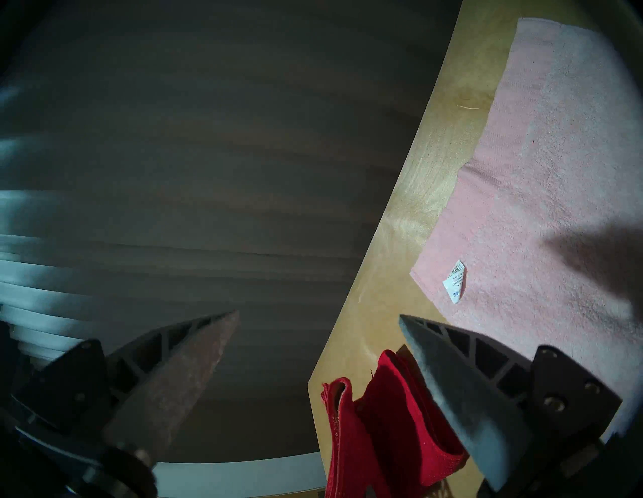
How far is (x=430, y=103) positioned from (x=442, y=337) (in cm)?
34.5

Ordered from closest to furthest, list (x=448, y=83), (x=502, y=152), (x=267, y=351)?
(x=502, y=152) < (x=448, y=83) < (x=267, y=351)

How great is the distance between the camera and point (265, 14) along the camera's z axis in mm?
569

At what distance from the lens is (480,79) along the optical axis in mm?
234

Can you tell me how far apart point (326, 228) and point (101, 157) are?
896 mm

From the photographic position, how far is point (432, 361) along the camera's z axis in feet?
0.273

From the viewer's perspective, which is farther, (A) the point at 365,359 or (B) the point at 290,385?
(B) the point at 290,385

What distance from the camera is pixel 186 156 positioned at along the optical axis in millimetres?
790

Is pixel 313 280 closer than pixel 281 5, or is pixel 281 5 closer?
pixel 281 5

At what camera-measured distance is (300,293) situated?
1296 mm

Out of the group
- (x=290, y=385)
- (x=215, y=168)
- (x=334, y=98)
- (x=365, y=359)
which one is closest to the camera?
(x=365, y=359)

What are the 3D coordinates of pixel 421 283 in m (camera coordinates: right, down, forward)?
(0.138, 0.049, 0.318)

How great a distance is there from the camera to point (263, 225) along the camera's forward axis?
1014 mm

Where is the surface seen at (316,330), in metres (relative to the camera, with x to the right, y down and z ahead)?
(-0.010, 0.525, 1.520)

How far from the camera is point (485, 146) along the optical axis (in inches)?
9.20

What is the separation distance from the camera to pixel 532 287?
18.0 cm

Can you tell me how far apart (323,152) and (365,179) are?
0.212m

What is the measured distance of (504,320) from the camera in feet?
0.662

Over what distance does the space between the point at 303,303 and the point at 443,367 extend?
130.3cm

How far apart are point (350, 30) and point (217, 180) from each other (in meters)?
0.653

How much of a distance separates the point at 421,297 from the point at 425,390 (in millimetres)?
121

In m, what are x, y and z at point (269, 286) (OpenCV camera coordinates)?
(-0.243, 0.199, 1.227)

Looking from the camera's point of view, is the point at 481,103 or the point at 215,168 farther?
the point at 215,168
